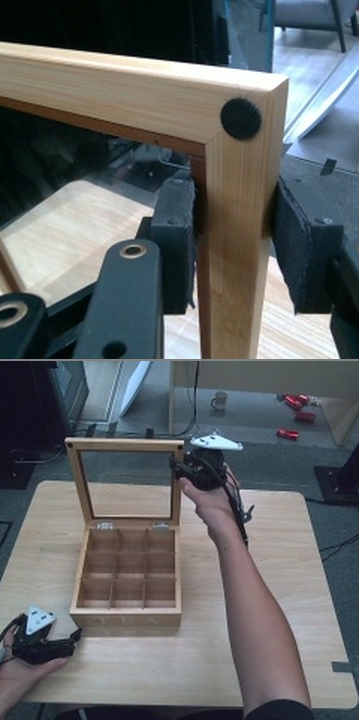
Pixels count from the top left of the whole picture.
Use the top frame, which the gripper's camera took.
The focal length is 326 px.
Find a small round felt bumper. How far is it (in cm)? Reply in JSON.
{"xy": [242, 119], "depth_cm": 7.9}
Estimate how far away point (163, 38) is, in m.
1.241
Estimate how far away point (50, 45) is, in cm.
112.9
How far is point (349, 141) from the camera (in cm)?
174.3
